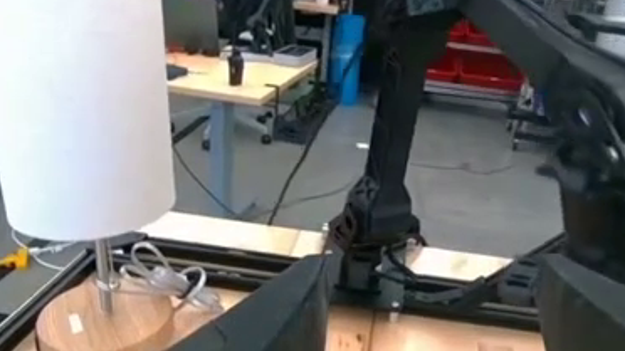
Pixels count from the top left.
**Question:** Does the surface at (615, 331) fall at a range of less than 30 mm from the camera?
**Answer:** no

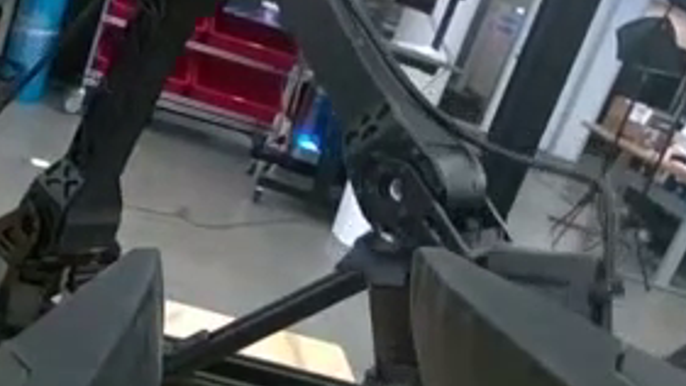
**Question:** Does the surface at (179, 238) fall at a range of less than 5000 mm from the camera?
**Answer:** yes

